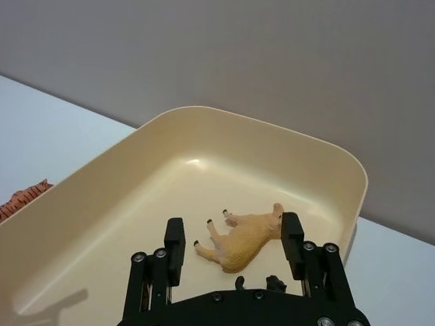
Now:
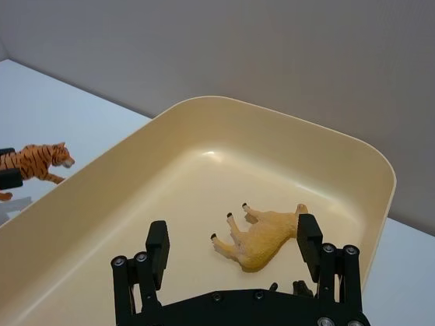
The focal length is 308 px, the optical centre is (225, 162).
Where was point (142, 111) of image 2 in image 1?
[127, 121]
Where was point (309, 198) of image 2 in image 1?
[288, 202]
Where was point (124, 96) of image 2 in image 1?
[110, 108]
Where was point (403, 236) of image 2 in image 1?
[377, 235]
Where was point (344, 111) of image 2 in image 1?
[318, 118]
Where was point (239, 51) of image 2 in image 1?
[219, 63]
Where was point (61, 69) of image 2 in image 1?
[48, 82]
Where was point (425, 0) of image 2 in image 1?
[382, 17]
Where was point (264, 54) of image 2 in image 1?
[242, 65]
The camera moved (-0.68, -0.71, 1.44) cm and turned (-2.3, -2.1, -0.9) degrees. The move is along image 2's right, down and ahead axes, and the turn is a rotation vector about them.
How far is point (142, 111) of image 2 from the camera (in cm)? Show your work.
Match in image 1: (127, 121)
Lens distortion: small
Corrected for the turn = (127, 121) rotated by (2.3, 2.1, 0.9) degrees = (139, 107)
Parallax in y = 107 - 111 = -4 px, too small to triangulate
Depth ~ 49.2 cm
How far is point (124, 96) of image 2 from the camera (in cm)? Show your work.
Match in image 1: (110, 108)
Lens distortion: small
Corrected for the turn = (110, 108) rotated by (2.3, 2.1, 0.9) degrees = (123, 94)
Parallax in y = 94 - 96 = -2 px, too small to triangulate
Depth ~ 49.8 cm
